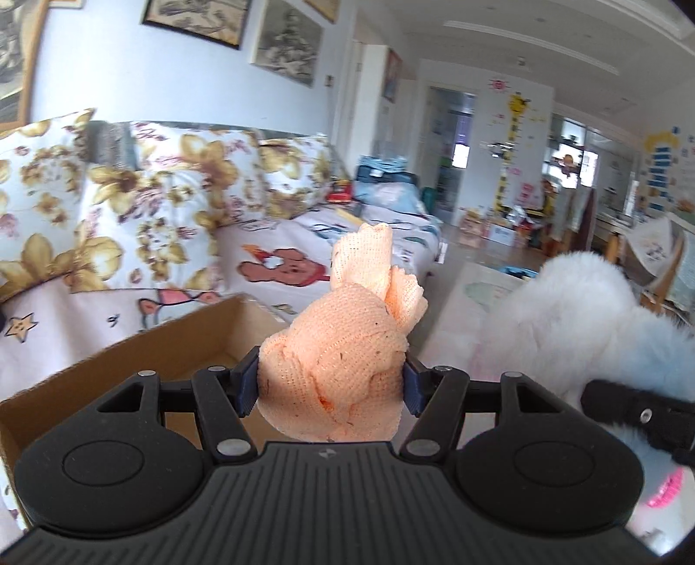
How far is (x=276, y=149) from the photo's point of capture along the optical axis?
1.251 metres

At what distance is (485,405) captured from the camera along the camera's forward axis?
86 mm

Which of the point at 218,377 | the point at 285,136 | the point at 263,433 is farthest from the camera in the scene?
the point at 285,136

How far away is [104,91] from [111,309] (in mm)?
709

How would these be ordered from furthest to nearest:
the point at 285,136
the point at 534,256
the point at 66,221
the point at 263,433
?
the point at 534,256 → the point at 285,136 → the point at 66,221 → the point at 263,433

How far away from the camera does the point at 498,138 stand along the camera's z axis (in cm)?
328.0

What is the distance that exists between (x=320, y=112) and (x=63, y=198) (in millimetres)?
1645

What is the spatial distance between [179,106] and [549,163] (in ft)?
14.956

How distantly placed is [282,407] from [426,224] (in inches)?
64.19

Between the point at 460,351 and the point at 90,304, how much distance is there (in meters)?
0.667

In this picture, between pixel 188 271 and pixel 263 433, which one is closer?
pixel 263 433

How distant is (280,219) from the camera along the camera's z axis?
1215 mm

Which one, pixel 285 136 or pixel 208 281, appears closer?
pixel 208 281

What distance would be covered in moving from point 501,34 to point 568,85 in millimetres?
1228

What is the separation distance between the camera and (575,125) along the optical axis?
10.484ft

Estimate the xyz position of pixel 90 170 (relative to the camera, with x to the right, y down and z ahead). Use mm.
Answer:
(-561, -248, 578)

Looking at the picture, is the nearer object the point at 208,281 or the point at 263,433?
the point at 263,433

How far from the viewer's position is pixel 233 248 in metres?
0.908

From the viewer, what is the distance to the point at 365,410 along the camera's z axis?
11.7 cm

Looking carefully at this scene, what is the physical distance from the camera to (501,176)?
3383 mm

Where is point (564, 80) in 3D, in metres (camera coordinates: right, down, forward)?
(2.594, -2.148, 2.343)

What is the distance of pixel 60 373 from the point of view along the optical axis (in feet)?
0.558

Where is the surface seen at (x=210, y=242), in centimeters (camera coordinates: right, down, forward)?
(-28.2, -8.0, 73.5)
